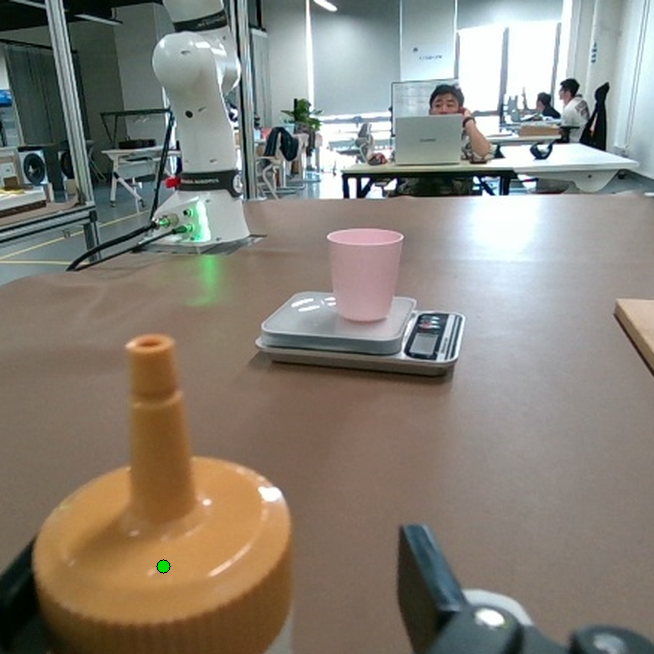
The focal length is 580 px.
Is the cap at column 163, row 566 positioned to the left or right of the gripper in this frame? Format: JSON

{"estimate": "left"}

